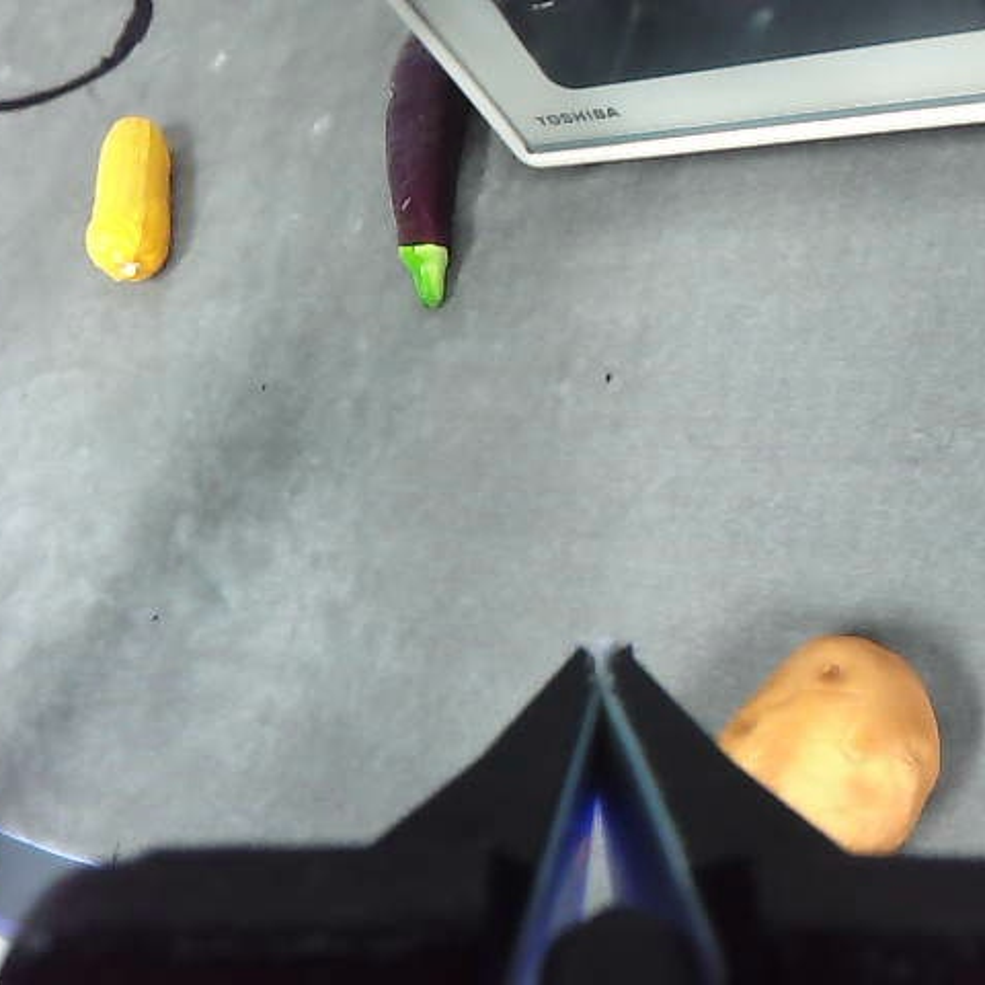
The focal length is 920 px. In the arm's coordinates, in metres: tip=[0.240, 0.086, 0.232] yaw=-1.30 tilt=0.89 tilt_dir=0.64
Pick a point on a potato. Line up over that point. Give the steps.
Potato: at (838, 741)
Where the gripper would land: (832, 804)
Offset right in the image ≈ 0.004 m
Offset up in the image ≈ 0.017 m
Image right, in the arm's axes = (cos(yaw), sin(yaw)) = (cos(-1.30), sin(-1.30)) = (0.267, -0.964)
Image up, in the arm's axes = (-sin(yaw), cos(yaw)) = (0.964, 0.267)
Move = offset right · image right + offset up · image up = 0.004 · (0.267, -0.964) + 0.017 · (0.964, 0.267) = (0.017, 0.001) m
Goal = tip + move = (0.240, 0.086) + (0.017, 0.001) = (0.257, 0.087) m
Length of the move = √(0.017² + 0.001²) = 0.017 m
Already lined up (within 0.02 m)? 0.017 < 0.02, so yes
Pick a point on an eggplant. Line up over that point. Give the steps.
Eggplant: at (423, 167)
Where the gripper would land: (832, 804)
Offset right in the image ≈ -0.175 m
Offset up in the image ≈ 0.312 m
Image right, in the arm's axes = (cos(yaw), sin(yaw)) = (cos(-1.30), sin(-1.30)) = (0.267, -0.964)
Image up, in the arm's axes = (-sin(yaw), cos(yaw)) = (0.964, 0.267)
Move = offset right · image right + offset up · image up = -0.175 · (0.267, -0.964) + 0.312 · (0.964, 0.267) = (0.254, 0.252) m
Goal = tip + move = (0.240, 0.086) + (0.254, 0.252) = (0.494, 0.338) m
Length of the move = √(0.254² + 0.252²) = 0.358 m
Already lined up (within 0.02 m)? 0.358 ≥ 0.02, so no
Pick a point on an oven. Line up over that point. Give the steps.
Oven: at (819, 85)
Where the gripper would land: (832, 804)
Offset right in the image ≈ 0.024 m
Offset up in the image ≈ 0.259 m
Image right, in the arm's axes = (cos(yaw), sin(yaw)) = (cos(-1.30), sin(-1.30)) = (0.267, -0.964)
Image up, in the arm's axes = (-sin(yaw), cos(yaw)) = (0.964, 0.267)
Move = offset right · image right + offset up · image up = 0.024 · (0.267, -0.964) + 0.259 · (0.964, 0.267) = (0.256, 0.046) m
Goal = tip + move = (0.240, 0.086) + (0.256, 0.046) = (0.496, 0.132) m
Length of the move = √(0.256² + 0.046²) = 0.260 m
Already lined up (within 0.02 m)? 0.260 ≥ 0.02, so no
